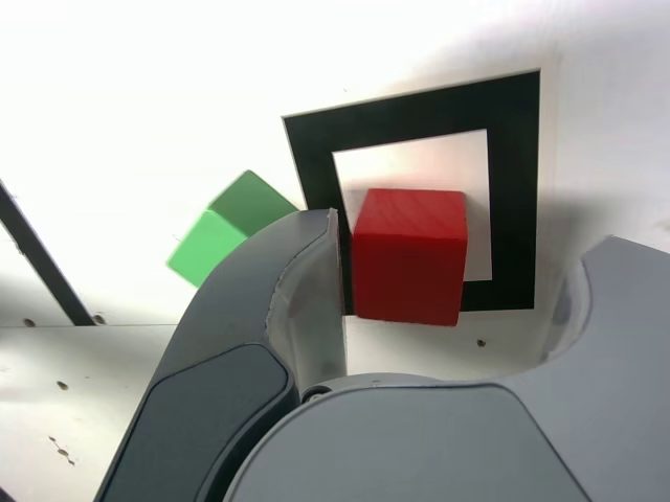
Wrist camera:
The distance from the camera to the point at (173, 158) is 191 millimetres.
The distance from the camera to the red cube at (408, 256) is 145 millimetres.
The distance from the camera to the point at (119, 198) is 210 millimetres.
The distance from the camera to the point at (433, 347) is 218 millimetres.
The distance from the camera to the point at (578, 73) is 139 millimetres.
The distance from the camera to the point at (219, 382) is 69 millimetres.
